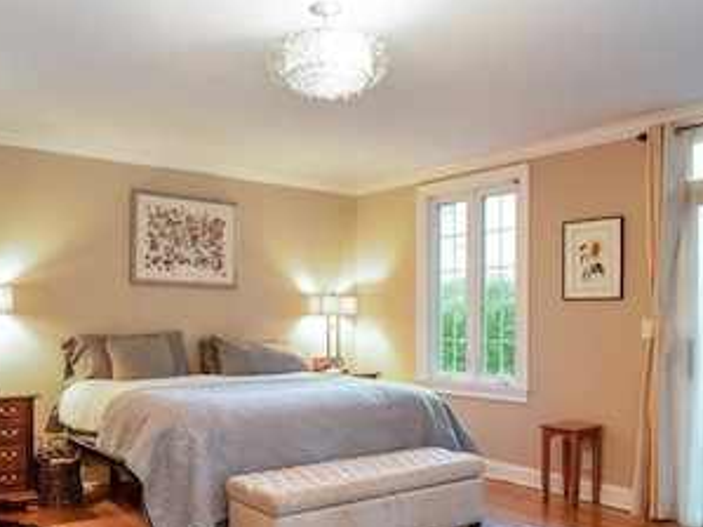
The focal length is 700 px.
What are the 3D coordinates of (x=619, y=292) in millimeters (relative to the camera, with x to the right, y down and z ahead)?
(1719, 205, 4558)

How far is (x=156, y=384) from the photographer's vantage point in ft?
14.2

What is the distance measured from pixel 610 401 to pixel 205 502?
108 inches

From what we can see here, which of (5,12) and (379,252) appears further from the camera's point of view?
(379,252)

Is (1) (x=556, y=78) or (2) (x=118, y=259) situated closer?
(1) (x=556, y=78)

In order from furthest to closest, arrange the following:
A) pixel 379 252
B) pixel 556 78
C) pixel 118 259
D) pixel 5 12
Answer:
pixel 379 252 → pixel 118 259 → pixel 556 78 → pixel 5 12

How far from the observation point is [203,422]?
333cm

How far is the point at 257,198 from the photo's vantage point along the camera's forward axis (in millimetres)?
5971

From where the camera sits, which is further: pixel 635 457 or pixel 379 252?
pixel 379 252

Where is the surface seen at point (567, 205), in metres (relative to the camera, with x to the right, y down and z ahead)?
(1.48, -0.38, 4.92)

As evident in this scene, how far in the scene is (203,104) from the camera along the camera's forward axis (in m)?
4.20

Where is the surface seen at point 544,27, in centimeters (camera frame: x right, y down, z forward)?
(82, -99, 312)

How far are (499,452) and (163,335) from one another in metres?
2.68

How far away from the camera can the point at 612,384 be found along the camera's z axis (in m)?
4.55

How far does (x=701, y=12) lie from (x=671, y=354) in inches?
81.5

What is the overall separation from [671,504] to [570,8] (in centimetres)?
291

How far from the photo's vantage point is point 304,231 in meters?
6.23

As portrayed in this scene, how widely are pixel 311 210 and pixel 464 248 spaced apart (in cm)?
144

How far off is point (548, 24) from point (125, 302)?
3530mm

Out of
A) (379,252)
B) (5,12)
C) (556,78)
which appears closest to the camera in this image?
(5,12)

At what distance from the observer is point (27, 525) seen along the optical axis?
3858 millimetres

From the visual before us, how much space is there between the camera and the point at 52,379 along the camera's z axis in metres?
4.83

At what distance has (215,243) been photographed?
566 cm
